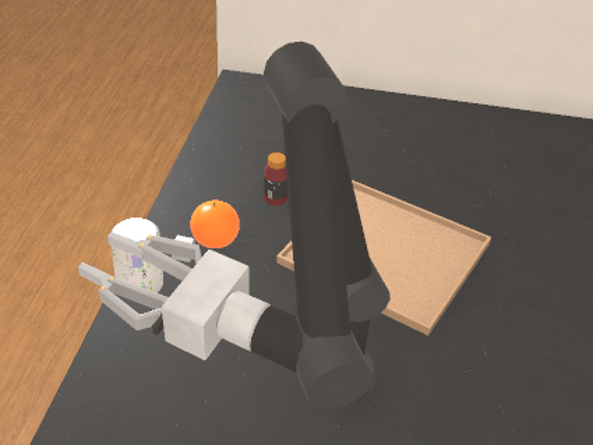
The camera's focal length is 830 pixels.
<question>From the camera, how far is the bottle near (x=275, y=180) in feet? No need to be exact.</question>
<answer>~5 feet.</answer>
<question>Which one's nearer, the point at (x=395, y=271) or the point at (x=228, y=427)?</question>
<answer>The point at (x=228, y=427).</answer>
<question>The point at (x=430, y=233) and the bottle near (x=275, y=180): distance in feet? No need to be exact.</question>
<answer>~1 foot.</answer>
<question>whats closer to the camera the point at (x=101, y=262) or the point at (x=451, y=254)</question>
<answer>The point at (x=451, y=254).</answer>
<question>farther from camera: the point at (x=346, y=122) than the point at (x=430, y=233)?</question>
<answer>Yes.</answer>
<question>How far is it from the point at (x=101, y=262) over to the point at (x=346, y=122) in feet? No need to be exact.</question>
<answer>~4 feet.</answer>
<question>From the camera's point of view, is the point at (x=279, y=350) more than 5 feet away?</question>
<answer>No.</answer>
